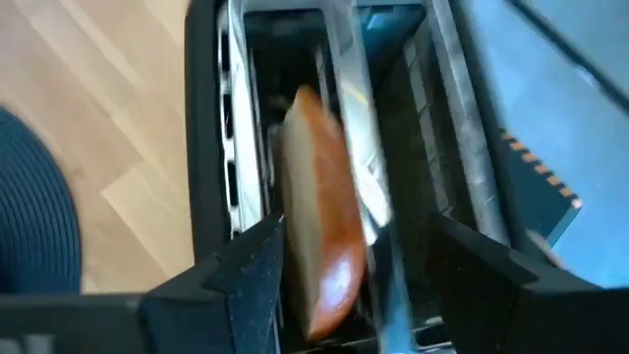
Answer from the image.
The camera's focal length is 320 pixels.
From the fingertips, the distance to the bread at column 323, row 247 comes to 0.01 m.
